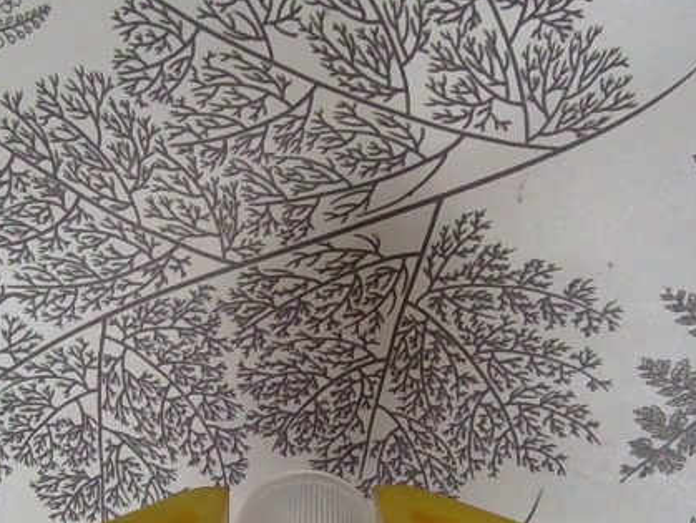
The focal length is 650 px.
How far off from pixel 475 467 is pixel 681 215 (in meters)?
0.053

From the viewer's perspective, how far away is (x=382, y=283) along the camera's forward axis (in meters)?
0.107

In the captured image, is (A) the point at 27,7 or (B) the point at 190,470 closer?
(A) the point at 27,7

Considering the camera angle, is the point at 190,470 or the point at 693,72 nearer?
the point at 693,72

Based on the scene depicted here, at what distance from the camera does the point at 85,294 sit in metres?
0.111

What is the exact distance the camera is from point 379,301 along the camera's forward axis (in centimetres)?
10.8

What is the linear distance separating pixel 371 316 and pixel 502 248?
0.024m

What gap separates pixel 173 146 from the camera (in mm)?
103

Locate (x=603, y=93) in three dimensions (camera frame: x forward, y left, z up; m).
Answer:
(0.097, -0.037, 0.024)

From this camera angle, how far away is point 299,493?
91 mm

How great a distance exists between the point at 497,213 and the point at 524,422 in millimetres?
37

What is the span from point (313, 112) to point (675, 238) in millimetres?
58

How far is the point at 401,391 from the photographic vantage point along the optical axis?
0.112 metres

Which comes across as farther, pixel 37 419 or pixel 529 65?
pixel 37 419

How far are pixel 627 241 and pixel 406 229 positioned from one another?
3.3 cm

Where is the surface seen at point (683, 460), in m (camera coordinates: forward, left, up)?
(0.112, -0.056, -0.033)

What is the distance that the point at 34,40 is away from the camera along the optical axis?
0.328 feet

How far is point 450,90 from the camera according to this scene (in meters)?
0.098

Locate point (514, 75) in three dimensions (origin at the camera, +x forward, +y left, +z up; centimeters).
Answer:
(9.7, -2.4, 2.7)

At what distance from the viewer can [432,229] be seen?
0.104m
